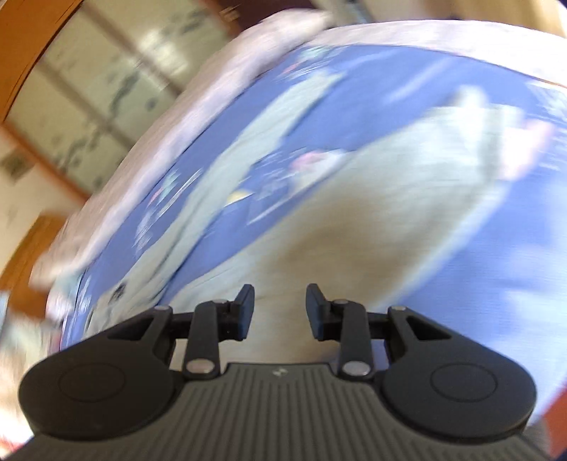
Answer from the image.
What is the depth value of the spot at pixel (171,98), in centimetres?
187 centimetres
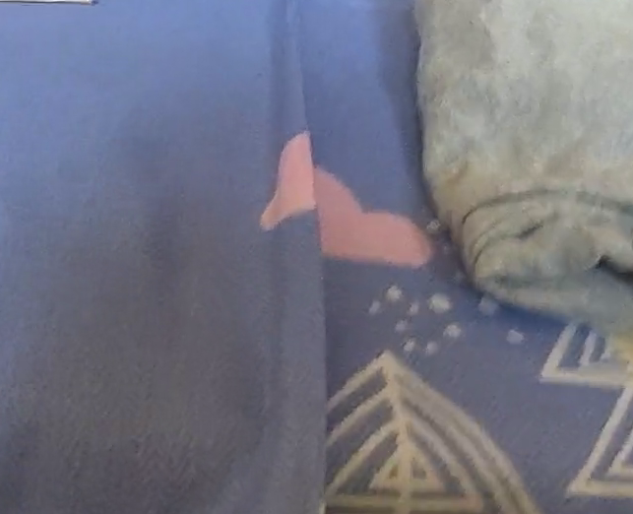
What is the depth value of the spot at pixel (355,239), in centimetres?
23 centimetres
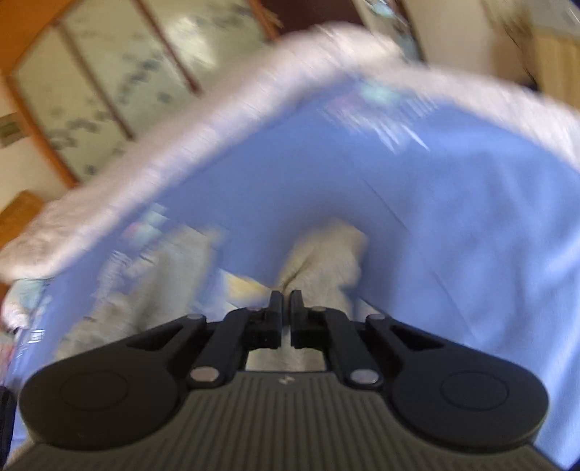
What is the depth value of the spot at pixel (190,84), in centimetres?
164 centimetres
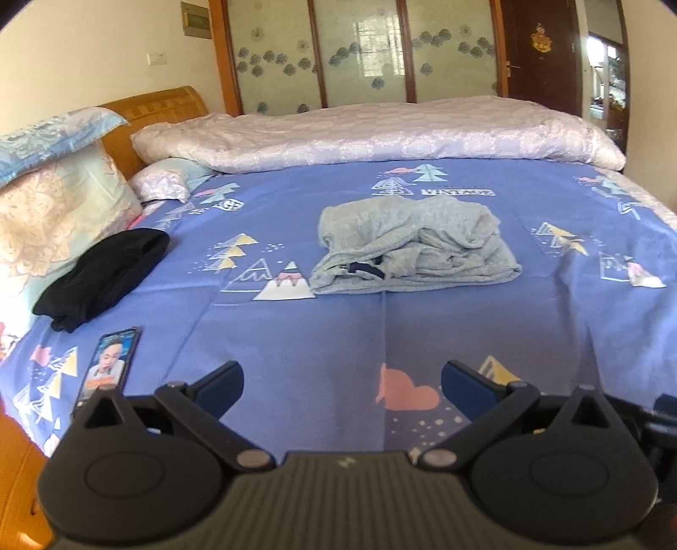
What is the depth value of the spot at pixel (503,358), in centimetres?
28 centimetres
